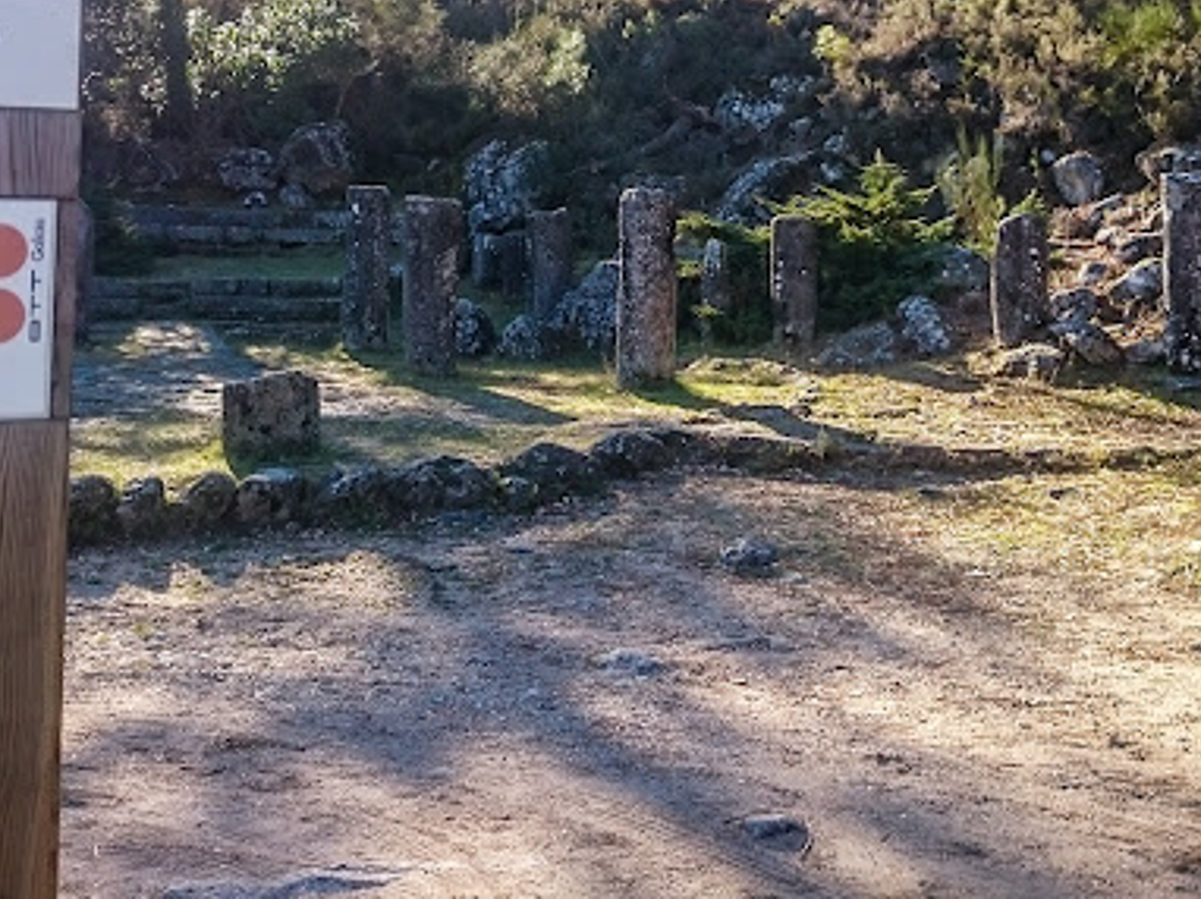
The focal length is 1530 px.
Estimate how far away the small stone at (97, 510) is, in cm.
658.2
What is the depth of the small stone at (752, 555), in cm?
625.0
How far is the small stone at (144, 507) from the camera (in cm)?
670.1
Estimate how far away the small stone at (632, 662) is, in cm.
495.1
